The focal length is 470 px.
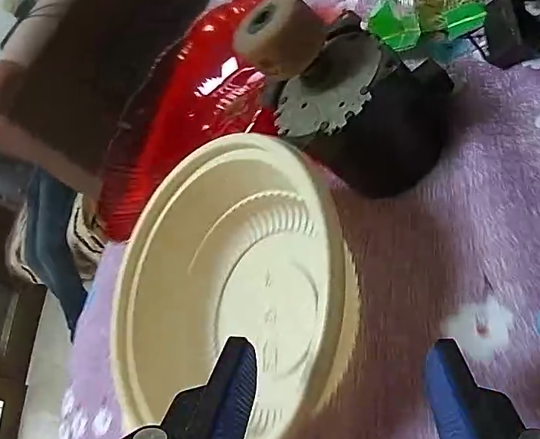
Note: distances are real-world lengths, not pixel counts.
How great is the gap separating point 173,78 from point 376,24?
7.98 inches

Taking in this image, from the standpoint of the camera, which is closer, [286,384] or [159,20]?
[286,384]

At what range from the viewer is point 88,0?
1227 mm

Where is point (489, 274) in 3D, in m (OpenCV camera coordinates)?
(0.080, 0.020, 0.158)

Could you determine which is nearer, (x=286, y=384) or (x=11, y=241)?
(x=286, y=384)

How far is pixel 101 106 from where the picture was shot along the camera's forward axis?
1270 mm

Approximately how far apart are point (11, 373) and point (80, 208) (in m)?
1.764

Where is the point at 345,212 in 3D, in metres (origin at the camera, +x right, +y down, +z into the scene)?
(0.036, -0.003, 0.225)

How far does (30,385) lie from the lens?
2.629 metres

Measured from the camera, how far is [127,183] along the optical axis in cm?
35.8

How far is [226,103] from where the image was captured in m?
0.352

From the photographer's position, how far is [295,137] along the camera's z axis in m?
0.191

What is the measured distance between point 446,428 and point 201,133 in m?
0.316

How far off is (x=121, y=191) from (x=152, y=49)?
45.16 inches

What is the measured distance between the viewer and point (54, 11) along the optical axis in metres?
1.154

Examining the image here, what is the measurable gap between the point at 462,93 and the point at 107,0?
1374 mm

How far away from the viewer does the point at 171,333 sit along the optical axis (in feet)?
0.788

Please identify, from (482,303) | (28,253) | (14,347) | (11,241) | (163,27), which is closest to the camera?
(482,303)

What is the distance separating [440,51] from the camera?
223 millimetres

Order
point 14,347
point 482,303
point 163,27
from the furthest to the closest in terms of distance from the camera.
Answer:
1. point 14,347
2. point 163,27
3. point 482,303

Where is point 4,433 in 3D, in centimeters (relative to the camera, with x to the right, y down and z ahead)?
(-179.4, 135.9, 251.2)

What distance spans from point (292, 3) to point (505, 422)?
0.158m

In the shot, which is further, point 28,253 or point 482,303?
point 28,253
